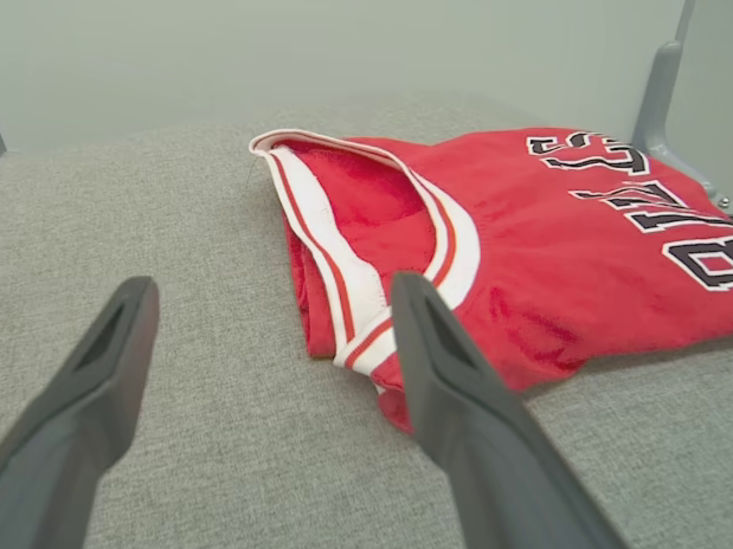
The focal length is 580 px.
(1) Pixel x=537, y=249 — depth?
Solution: about 26.3 centimeters
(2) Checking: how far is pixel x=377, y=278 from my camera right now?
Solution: about 23.8 centimeters
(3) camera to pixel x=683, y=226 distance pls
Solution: about 28.1 centimeters
